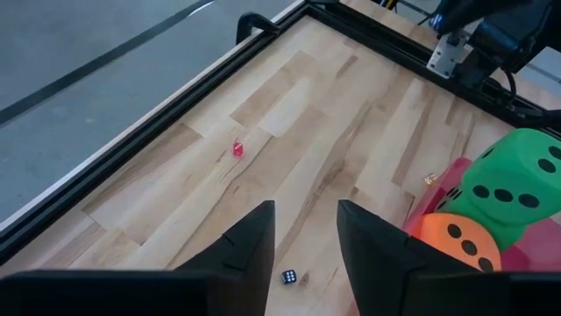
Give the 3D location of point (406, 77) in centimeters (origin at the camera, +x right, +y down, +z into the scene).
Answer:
(24.9, -16.8, 57.2)

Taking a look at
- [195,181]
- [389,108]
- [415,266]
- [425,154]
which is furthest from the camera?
[389,108]

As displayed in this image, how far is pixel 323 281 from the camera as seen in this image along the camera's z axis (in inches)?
13.47

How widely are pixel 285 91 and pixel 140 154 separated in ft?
0.83

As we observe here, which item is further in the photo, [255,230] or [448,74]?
[448,74]

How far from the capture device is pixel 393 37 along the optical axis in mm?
609

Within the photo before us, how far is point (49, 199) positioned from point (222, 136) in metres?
0.22

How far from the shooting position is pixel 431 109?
536mm

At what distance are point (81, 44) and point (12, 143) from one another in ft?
2.29

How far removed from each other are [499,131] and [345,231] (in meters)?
0.60

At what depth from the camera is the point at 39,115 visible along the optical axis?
4.359ft

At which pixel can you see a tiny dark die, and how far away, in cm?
(290, 276), 32.7 cm

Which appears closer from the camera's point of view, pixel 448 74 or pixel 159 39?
pixel 448 74

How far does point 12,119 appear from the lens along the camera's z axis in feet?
4.25

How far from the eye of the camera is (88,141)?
129.9 centimetres

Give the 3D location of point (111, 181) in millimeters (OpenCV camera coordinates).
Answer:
(-219, 26, 361)

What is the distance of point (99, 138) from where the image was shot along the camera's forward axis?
1.32 meters

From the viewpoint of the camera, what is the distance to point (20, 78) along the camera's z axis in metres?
1.42
